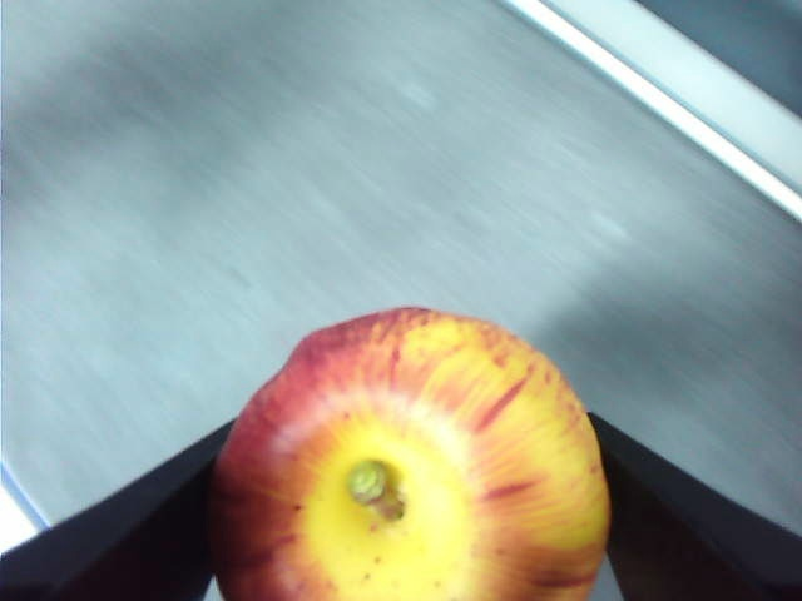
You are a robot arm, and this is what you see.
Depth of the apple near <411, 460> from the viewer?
8.3 cm

